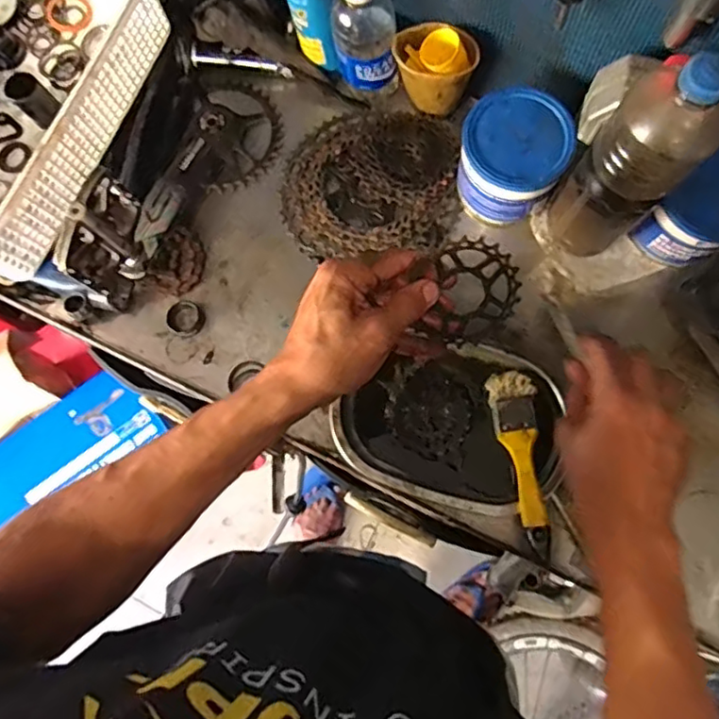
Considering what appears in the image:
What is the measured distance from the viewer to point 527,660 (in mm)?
1146

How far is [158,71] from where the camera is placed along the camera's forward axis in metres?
0.63

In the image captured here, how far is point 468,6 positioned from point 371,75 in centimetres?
11.5

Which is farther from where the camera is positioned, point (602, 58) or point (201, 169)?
point (201, 169)

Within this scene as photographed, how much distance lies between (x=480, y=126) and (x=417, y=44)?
11.5cm

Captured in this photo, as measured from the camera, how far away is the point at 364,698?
0.33 meters

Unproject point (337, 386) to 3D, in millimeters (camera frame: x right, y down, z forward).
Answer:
(-13, 16, 394)

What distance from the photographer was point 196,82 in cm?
66.4

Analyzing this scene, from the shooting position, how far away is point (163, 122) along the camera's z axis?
2.121 ft

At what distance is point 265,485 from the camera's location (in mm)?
1423

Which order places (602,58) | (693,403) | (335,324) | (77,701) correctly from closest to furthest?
(77,701), (335,324), (602,58), (693,403)

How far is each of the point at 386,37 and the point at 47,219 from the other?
364mm

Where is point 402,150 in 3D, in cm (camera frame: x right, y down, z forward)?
(4.8, -22.4, 62.7)

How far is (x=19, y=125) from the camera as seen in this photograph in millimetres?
643

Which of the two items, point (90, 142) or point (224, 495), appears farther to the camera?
point (224, 495)

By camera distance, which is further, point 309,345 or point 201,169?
point 201,169

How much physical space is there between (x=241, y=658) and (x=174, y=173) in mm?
474

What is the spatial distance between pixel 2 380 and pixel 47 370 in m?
0.12

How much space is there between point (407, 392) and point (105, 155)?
38.9 cm

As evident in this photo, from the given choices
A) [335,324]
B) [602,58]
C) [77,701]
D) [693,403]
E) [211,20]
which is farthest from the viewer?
[211,20]

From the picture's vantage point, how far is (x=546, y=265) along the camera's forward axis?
0.61 m

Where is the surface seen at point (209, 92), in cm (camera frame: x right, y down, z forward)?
(-16.8, -30.2, 67.6)

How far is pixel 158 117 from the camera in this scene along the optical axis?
0.64 meters
